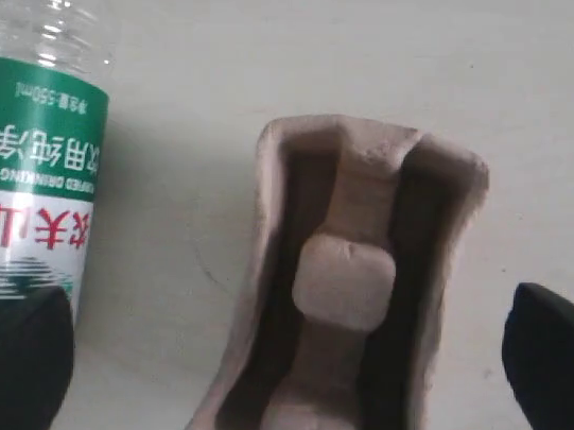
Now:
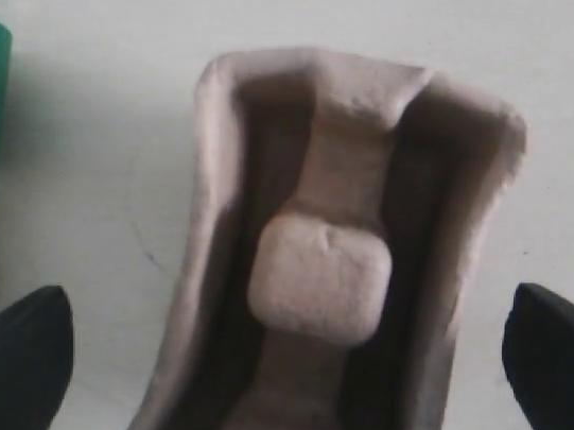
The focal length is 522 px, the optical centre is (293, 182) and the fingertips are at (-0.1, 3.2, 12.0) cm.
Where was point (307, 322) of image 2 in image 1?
[335, 313]
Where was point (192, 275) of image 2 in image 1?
[253, 277]
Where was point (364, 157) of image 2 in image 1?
[375, 193]
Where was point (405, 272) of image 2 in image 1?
[407, 281]
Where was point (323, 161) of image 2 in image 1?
[345, 196]
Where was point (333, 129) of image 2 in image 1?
[353, 172]
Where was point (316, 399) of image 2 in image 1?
[341, 380]
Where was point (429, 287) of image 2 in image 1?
[423, 289]
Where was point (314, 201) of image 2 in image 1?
[339, 225]
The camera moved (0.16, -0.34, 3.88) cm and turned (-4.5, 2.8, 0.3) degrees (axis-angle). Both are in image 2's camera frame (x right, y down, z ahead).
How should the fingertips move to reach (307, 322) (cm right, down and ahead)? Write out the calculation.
Same point in image 1: (335, 313)
Lens distortion: small
With the camera's turn undone = (335, 313) rotated by (4.5, -2.8, -0.3) degrees = (309, 270)
Parallax in y = 270 - 322 = -52 px
Pixels from centre = 270 - 182 = 88 px
Depth = (focal length * move down - pixels from centre * move ahead) / parallax = (522 * (-0.34) - 88 * 3.88) / (-52) = (-177.48 - 341.44) / (-52) = -518.92 / (-52) = 10.0 cm
Right of the camera = (x - centre x) * depth / focal length = (307 - 293) * 10.0 / 522 = 0.3 cm
Down from the camera = (y - centre y) * depth / focal length = (322 - 182) * 10.0 / 522 = 2.7 cm
Offset = (right, down, depth) - fingertips = (0.3, 2.7, 10.0) - (-0.1, 3.2, 12.0) = (0.4, -0.5, -2.0) cm
Would the fingertips close on that exact spot? maybe
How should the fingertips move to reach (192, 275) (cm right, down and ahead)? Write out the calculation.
Same point in image 1: (253, 277)
Lens distortion: small
With the camera's turn undone = (253, 277) rotated by (4.5, -2.8, -0.3) degrees = (228, 236)
Parallax in y = 236 - 275 = -39 px
Pixels from centre = 236 - 182 = 54 px
Depth = (focal length * move down - pixels from centre * move ahead) / parallax = (522 * (-0.34) - 54 * 3.88) / (-39) = (-177.48 - 209.52) / (-39) = -387 / (-39) = 9.9 cm
Right of the camera = (x - centre x) * depth / focal length = (192 - 293) * 9.9 / 522 = -1.9 cm
Down from the camera = (y - centre y) * depth / focal length = (275 - 182) * 9.9 / 522 = 1.8 cm
Offset = (right, down, depth) - fingertips = (-1.9, 1.8, 9.9) - (-0.1, 3.2, 12.0) = (-1.8, -1.4, -2.1) cm
Would the fingertips close on that exact spot? no
